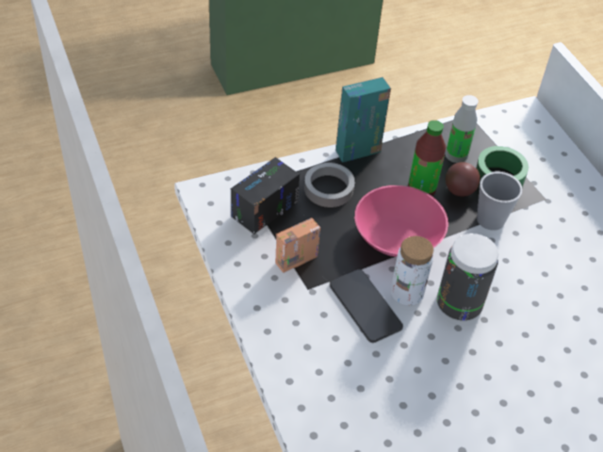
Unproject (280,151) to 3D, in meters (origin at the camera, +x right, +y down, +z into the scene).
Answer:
(-0.075, -0.264, 3.192)

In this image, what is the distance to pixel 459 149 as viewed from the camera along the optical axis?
6.008ft

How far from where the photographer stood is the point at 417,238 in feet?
5.078

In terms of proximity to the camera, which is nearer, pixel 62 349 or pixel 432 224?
pixel 432 224

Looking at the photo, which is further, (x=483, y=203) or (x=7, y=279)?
(x=7, y=279)

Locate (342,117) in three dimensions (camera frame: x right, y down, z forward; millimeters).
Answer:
(80, -213, 1777)

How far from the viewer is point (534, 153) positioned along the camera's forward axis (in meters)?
1.892

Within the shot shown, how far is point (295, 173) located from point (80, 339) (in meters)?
1.203

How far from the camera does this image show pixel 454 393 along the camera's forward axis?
1501mm

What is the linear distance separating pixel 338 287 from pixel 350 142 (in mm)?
335

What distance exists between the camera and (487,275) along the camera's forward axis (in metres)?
1.503

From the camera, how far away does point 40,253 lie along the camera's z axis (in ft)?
9.301

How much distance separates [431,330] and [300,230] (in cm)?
28.9

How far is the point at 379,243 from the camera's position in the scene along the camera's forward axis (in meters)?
1.700

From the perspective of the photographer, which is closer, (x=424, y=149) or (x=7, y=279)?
(x=424, y=149)

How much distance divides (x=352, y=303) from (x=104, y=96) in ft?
6.596

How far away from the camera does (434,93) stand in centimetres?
344.0

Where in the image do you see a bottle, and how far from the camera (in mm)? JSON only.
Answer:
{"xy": [463, 130], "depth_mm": 1793}
